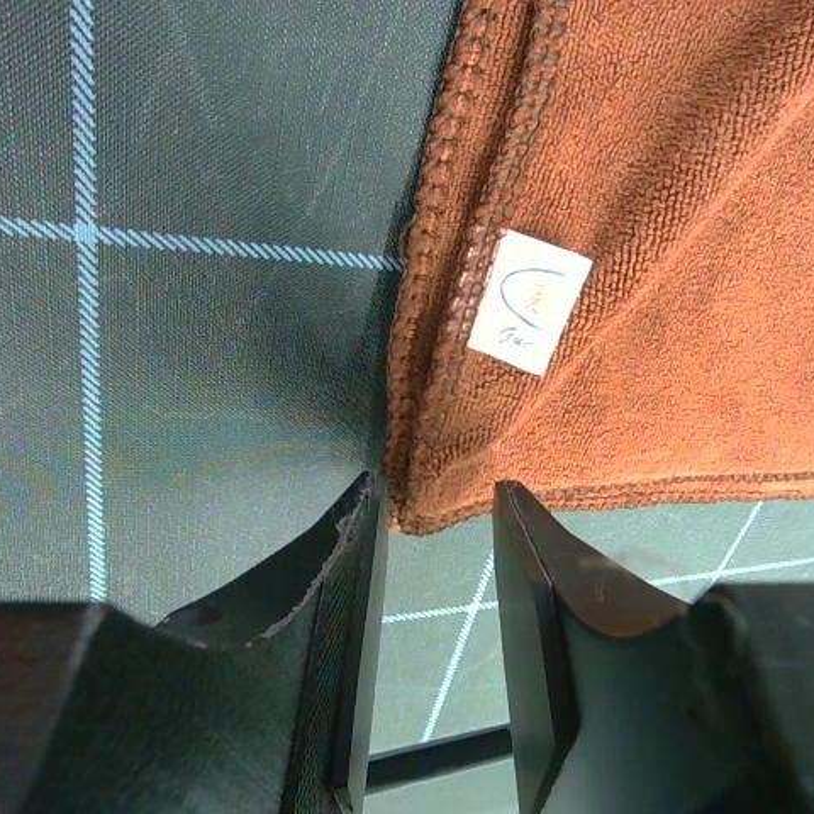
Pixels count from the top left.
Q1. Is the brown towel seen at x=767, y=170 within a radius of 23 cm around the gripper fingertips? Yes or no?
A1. Yes

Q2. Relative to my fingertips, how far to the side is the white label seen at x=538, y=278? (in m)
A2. Right 0.020 m

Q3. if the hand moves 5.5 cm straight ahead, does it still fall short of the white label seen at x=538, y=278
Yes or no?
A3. No

